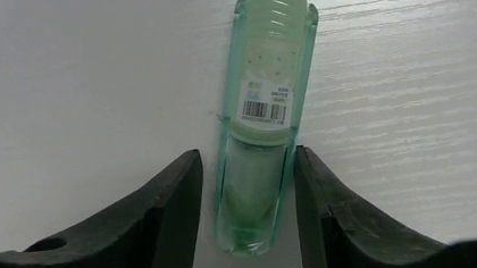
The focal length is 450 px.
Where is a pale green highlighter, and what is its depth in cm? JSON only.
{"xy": [268, 83], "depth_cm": 14.1}
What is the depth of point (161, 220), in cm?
9.3
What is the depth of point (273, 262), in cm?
14.9
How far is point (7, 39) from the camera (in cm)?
15.1
